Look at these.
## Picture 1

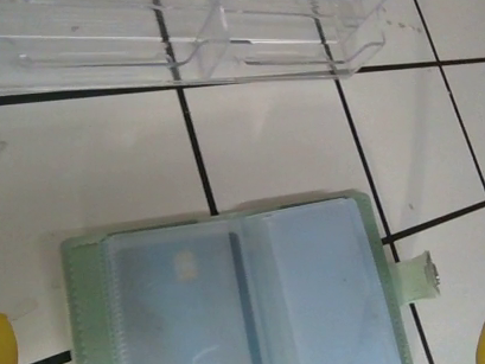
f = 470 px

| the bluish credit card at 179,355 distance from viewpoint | 7 in |
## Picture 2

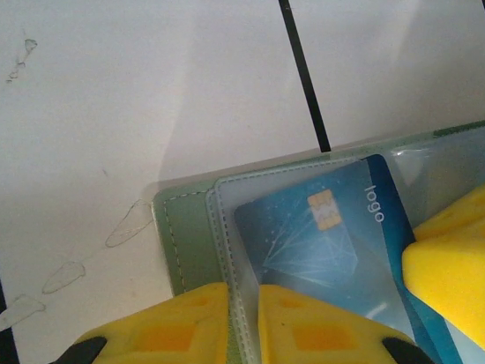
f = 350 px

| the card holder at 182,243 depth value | 4 in |
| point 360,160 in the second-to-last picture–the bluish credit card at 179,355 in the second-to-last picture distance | 6 in |
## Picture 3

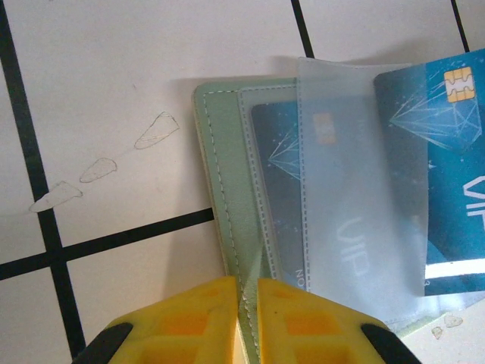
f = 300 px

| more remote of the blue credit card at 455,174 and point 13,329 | the blue credit card at 455,174 |
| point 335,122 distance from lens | 4 in |
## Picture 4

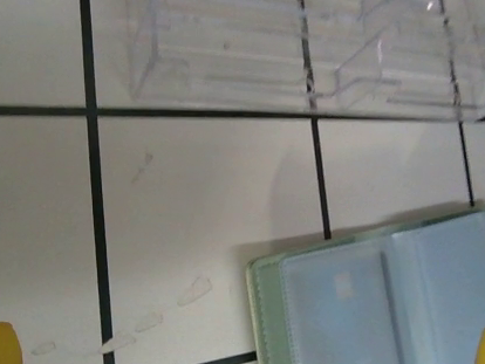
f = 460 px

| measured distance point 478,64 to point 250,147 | 6 in |
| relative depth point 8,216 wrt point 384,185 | -3 in |
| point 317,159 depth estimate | 8 in |
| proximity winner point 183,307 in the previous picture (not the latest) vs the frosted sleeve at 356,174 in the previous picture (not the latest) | point 183,307 in the previous picture (not the latest) |
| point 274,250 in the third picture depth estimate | 4 in |
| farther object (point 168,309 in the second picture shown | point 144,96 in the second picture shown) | point 144,96 in the second picture shown |
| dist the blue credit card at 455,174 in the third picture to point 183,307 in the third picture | 4 in |
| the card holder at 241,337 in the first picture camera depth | 8 in |
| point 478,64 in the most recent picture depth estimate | 11 in |
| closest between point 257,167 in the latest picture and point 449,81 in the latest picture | point 257,167 in the latest picture |
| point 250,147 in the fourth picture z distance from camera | 8 in |
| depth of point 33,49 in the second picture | 4 in |
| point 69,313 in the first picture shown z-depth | 7 in |
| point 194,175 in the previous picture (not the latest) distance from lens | 4 in |
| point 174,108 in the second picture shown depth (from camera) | 4 in |
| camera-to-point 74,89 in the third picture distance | 3 in |
